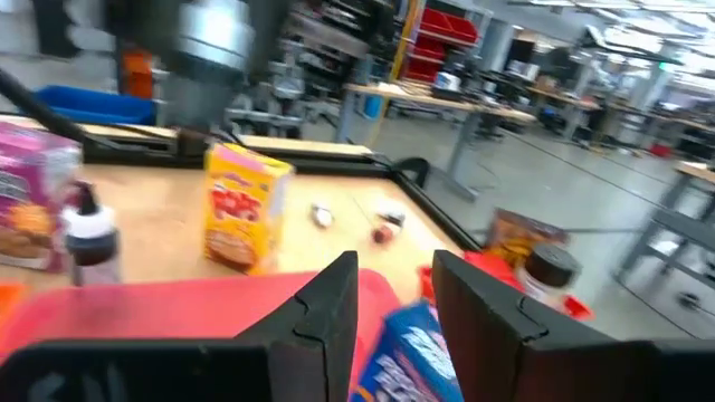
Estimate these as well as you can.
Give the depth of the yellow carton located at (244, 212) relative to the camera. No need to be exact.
14 in from the camera.

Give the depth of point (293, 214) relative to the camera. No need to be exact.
20 in from the camera.

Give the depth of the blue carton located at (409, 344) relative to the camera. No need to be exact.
7 in from the camera.

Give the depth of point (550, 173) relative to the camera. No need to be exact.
172 in from the camera.

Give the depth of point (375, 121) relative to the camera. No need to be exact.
175 in from the camera.

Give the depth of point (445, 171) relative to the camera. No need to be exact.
139 in from the camera.

